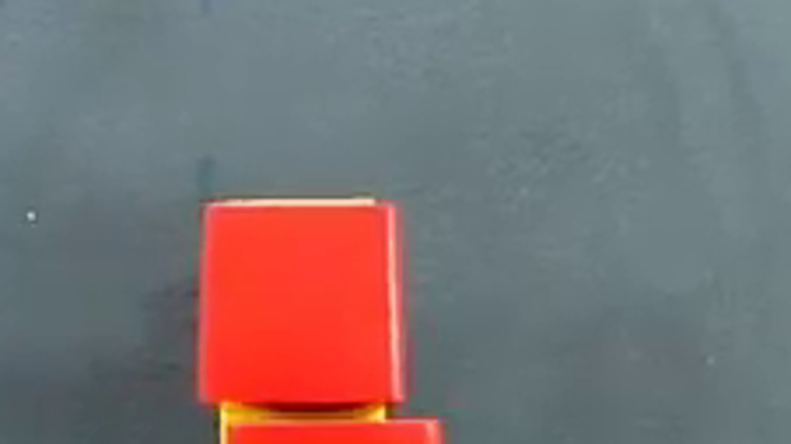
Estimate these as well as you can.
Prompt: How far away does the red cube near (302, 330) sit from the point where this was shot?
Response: Around 10.6 centimetres.

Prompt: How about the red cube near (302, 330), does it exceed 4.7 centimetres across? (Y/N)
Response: N.

